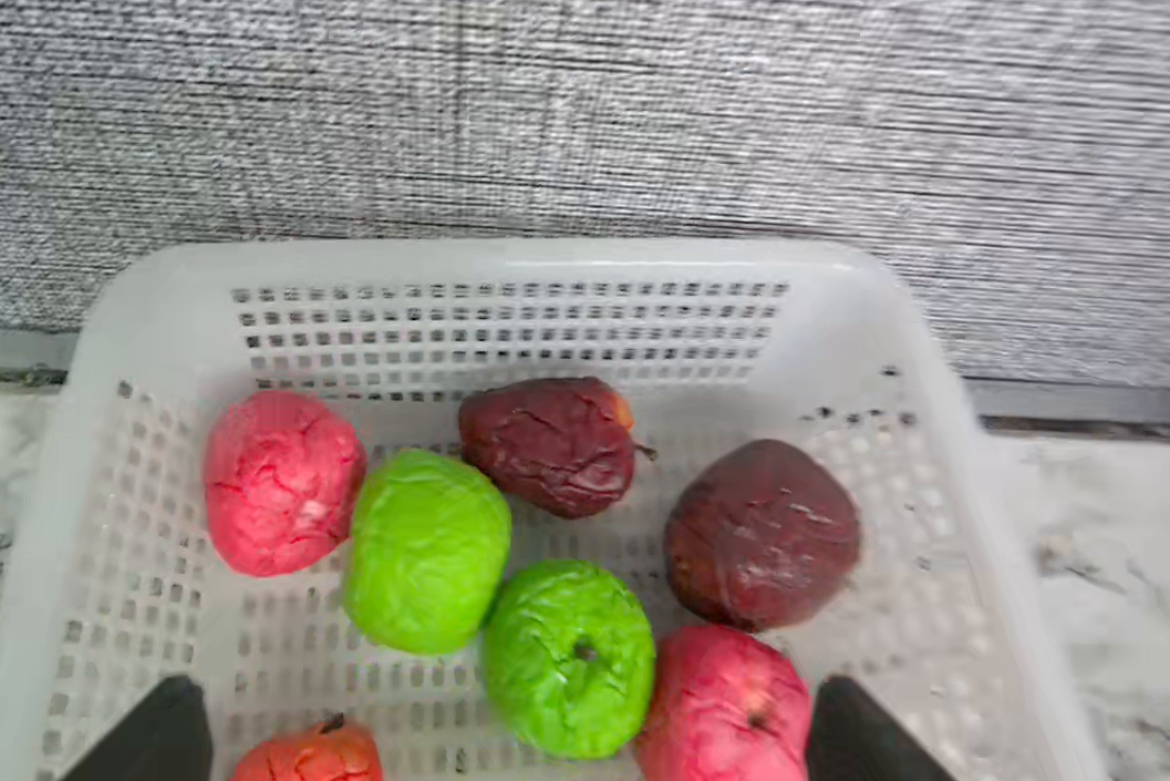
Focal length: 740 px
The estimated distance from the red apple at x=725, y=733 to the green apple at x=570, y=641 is 6.0 cm.
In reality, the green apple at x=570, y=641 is 6.4 cm wide.
